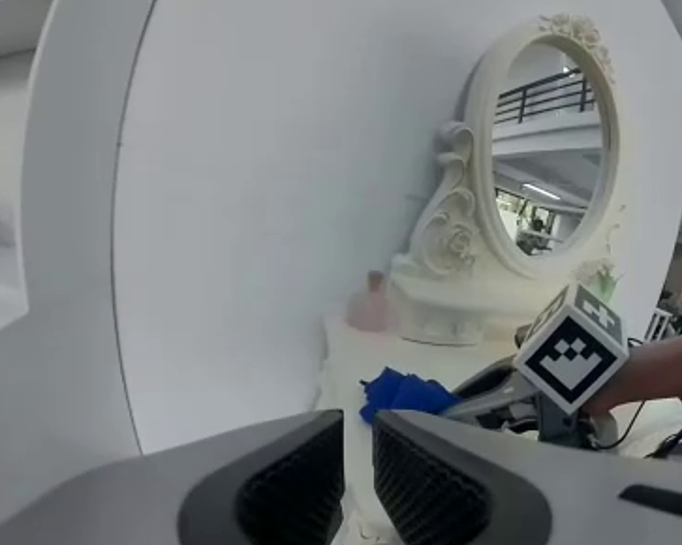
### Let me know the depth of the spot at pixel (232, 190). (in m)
0.551 m

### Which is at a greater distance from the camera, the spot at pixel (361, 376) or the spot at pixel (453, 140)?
the spot at pixel (453, 140)

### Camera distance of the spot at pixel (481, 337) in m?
0.527 m

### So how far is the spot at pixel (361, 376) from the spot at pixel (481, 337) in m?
0.298 m

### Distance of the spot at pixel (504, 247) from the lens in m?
0.581 m

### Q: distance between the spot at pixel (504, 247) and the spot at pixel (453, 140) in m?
0.267 m

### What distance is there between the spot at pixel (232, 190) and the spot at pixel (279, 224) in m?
0.118 m

